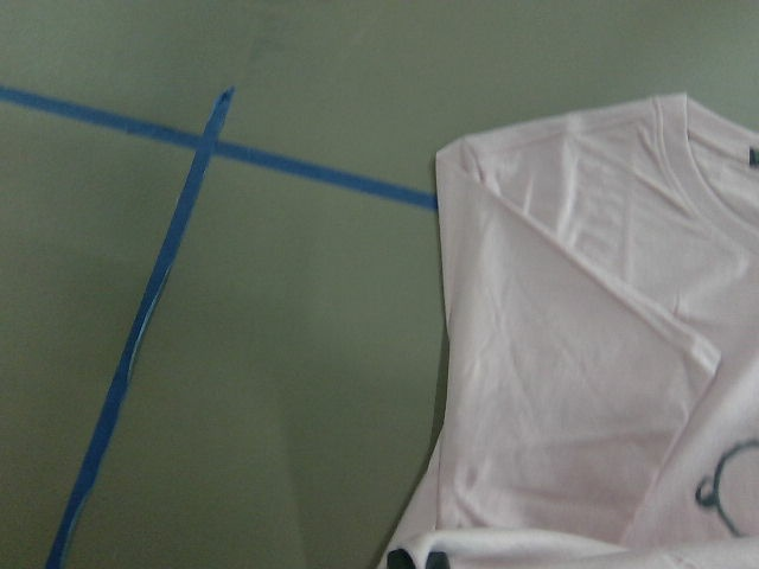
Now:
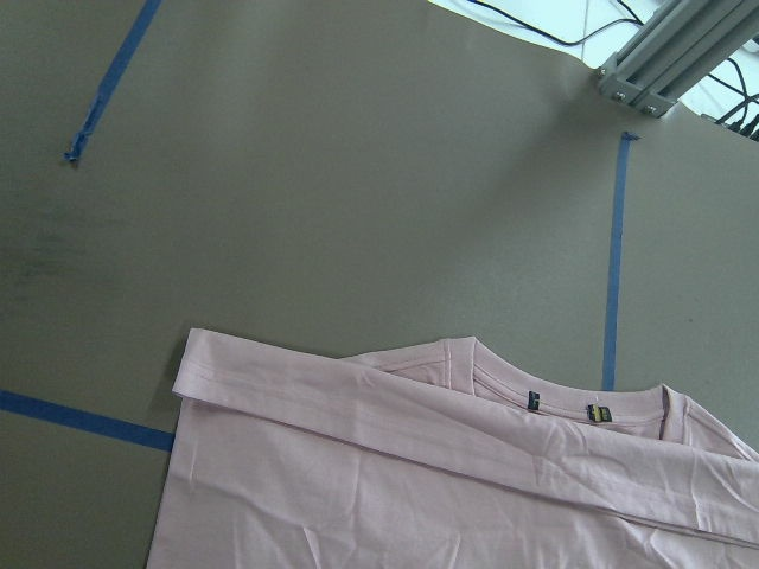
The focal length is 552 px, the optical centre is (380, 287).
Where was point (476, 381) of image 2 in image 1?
[691, 138]
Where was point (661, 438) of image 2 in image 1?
out of view
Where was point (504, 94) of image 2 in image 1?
out of view
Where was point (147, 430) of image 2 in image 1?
[374, 180]
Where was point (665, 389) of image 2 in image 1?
out of view
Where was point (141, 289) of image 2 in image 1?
[354, 59]
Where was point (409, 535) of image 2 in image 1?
[630, 276]
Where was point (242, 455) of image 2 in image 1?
[461, 201]
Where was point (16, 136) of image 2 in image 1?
out of view
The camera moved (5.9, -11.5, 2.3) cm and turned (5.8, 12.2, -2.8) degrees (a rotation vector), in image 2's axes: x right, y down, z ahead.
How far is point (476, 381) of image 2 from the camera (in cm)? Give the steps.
In image 1: (691, 138)
Lens distortion: small
Without the rotation = (691, 138) rotated by (-5.8, -12.2, 2.8) degrees = (551, 218)
Shift in y = 218 - 381 = -163 px
Pixels from centre = 218 - 287 = -69 px
Depth = (focal length * move down - pixels from centre * move ahead) / shift = (552 * (-11.5) - (-69) * 2.3) / (-163) = (-6348 - (-158.7)) / (-163) = -6189.3 / (-163) = 38.0 cm
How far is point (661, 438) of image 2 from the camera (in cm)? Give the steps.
In image 1: out of view, so can't triangulate
Depth ~ 40.4 cm
